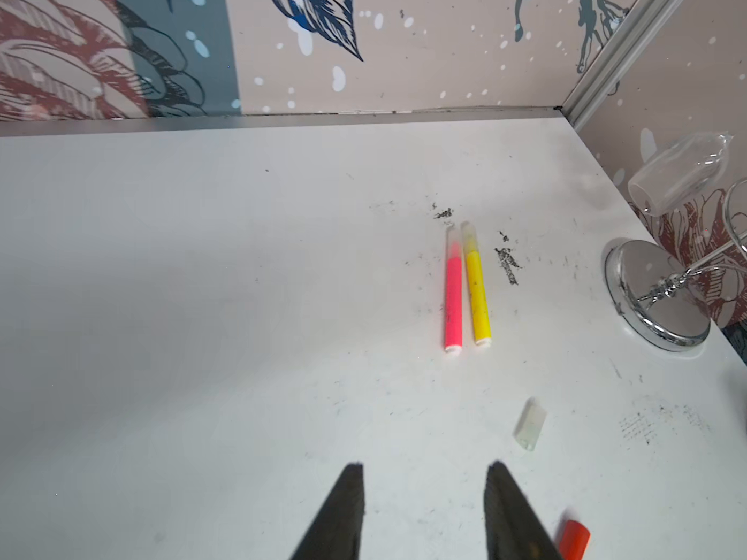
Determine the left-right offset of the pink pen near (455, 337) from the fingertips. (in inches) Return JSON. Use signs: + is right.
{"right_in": 1.2}

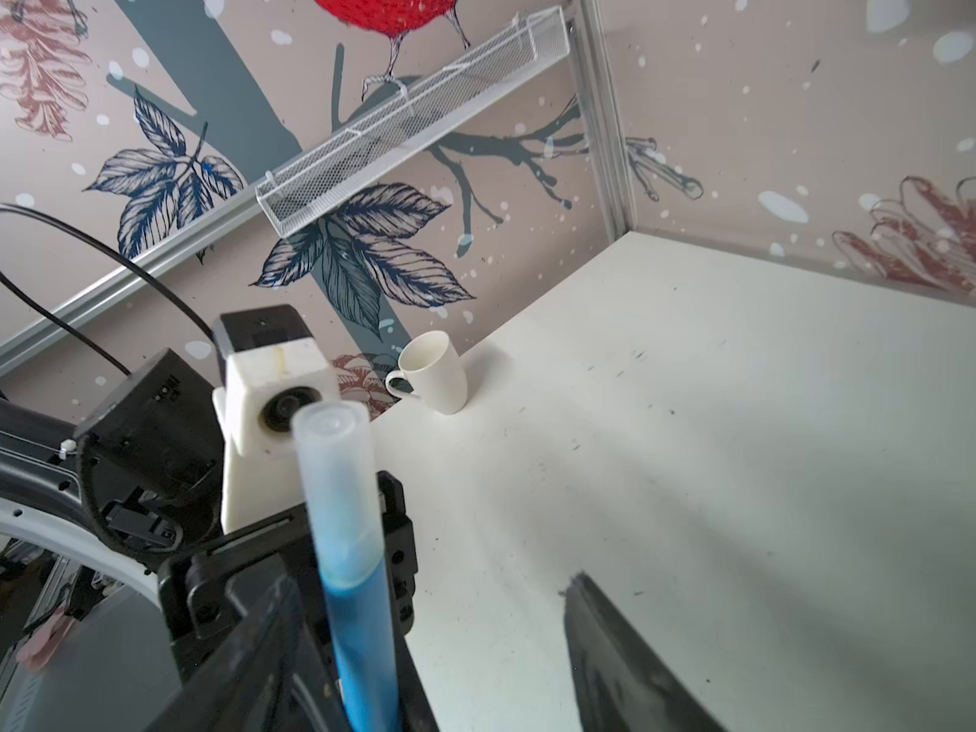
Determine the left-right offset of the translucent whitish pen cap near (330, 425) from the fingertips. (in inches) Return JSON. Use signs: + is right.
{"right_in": -0.8}

